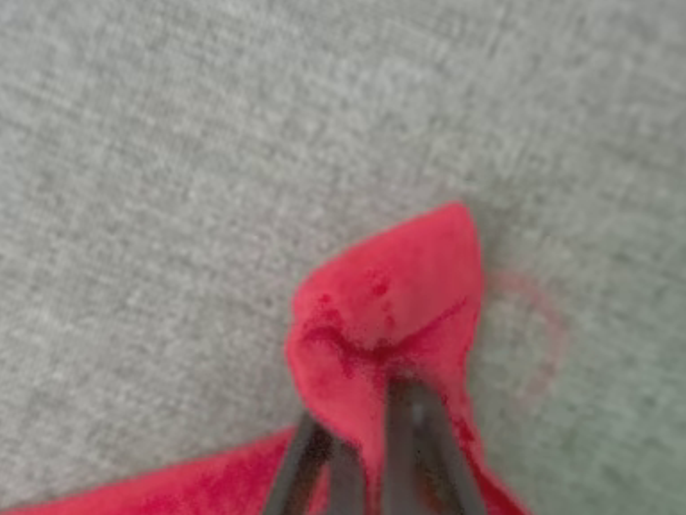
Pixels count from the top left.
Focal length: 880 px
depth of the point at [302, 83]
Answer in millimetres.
99
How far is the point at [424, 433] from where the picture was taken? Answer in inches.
3.5
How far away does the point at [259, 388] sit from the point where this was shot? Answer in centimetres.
9.9
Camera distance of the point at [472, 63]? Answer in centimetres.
9.7
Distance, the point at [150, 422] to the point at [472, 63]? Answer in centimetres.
5.4
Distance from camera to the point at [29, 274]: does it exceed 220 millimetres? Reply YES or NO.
NO
